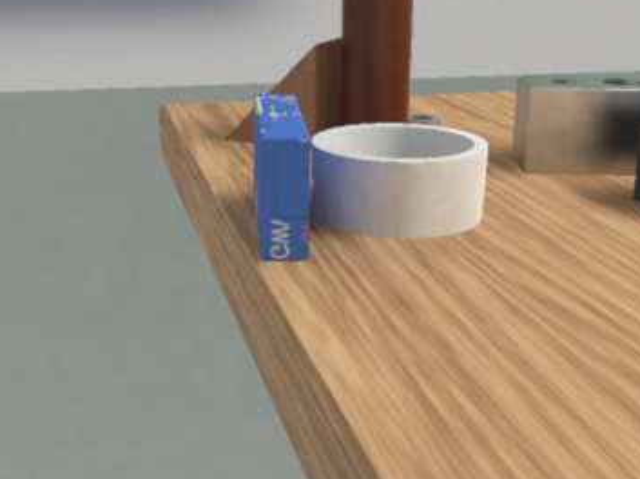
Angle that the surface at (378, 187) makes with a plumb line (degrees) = 2
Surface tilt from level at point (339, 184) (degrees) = 88
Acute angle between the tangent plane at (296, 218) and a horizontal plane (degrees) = 90
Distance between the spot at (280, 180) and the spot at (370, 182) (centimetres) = 3.8
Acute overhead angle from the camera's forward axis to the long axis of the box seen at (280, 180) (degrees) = 5
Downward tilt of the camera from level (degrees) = 18
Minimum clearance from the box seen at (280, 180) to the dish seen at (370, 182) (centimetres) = 0.5
